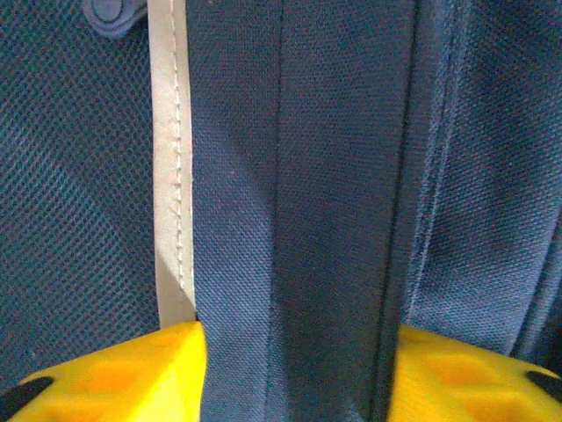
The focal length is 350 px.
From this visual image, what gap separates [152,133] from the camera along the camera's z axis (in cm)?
8.6

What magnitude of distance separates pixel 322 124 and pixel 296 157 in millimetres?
10

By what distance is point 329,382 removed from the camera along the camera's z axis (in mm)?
94

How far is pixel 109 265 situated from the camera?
94 millimetres

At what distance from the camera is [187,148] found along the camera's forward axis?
8.5cm

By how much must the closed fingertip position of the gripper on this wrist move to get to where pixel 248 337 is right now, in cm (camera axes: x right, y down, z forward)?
(-1.1, 0.0, 0.2)

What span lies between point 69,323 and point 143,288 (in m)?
0.026

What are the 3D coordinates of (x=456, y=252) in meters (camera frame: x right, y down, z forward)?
(0.048, 0.011, 0.093)

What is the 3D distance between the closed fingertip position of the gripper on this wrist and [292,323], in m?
0.005

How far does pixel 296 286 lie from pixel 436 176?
0.046m

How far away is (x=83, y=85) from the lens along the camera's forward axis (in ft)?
0.286

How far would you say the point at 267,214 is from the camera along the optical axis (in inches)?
3.48

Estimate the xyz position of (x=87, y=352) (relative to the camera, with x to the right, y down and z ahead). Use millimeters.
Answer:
(-57, 42, 101)

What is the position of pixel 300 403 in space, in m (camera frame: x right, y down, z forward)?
(0.006, 0.056, 0.100)

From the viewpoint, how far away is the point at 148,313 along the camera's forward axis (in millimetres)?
95

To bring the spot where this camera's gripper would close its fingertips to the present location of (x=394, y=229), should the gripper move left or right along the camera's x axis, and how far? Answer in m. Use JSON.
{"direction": "right", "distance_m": 0.024}

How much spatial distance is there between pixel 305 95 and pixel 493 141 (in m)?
0.048

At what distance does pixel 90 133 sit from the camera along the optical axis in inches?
3.49

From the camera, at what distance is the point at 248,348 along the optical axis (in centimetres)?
9.7

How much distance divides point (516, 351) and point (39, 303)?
0.136 meters
